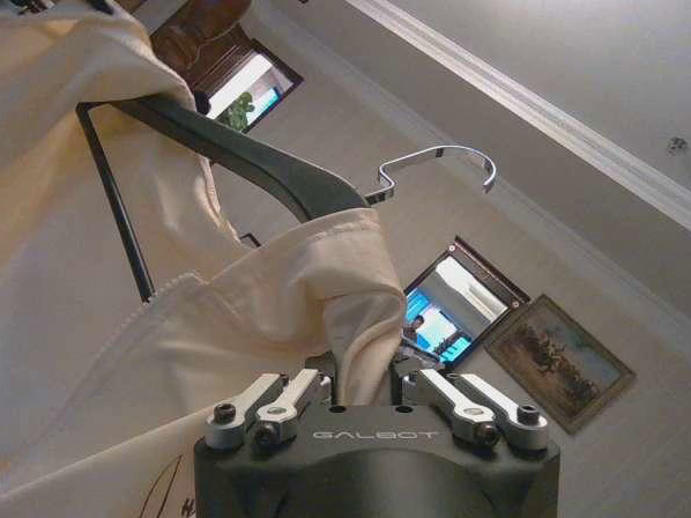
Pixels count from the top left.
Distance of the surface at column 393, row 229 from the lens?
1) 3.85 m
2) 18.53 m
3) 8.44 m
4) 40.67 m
1
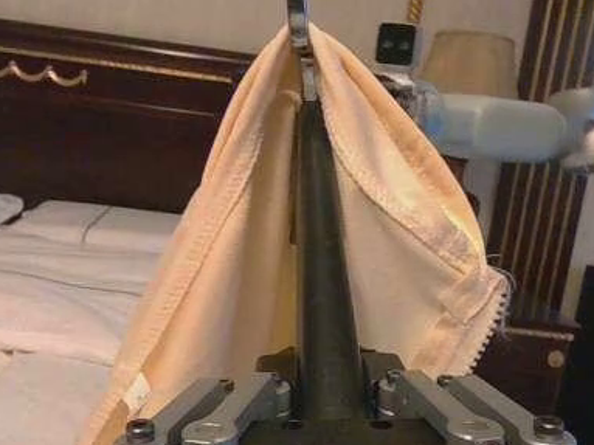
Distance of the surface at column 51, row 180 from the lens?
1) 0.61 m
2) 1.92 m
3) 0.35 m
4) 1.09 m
2
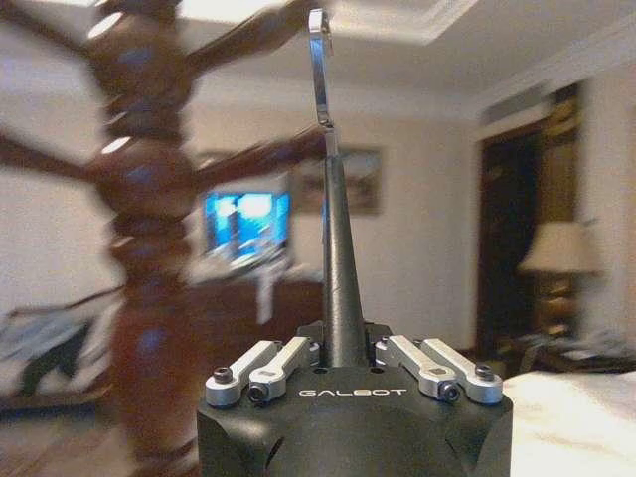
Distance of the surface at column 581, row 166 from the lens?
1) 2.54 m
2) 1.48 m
1
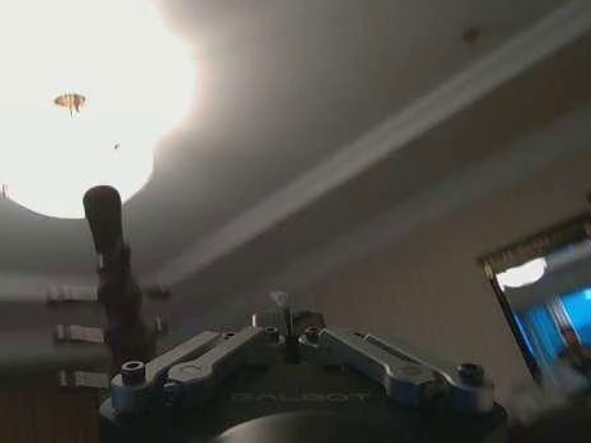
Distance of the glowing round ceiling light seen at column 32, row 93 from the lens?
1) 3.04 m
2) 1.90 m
2
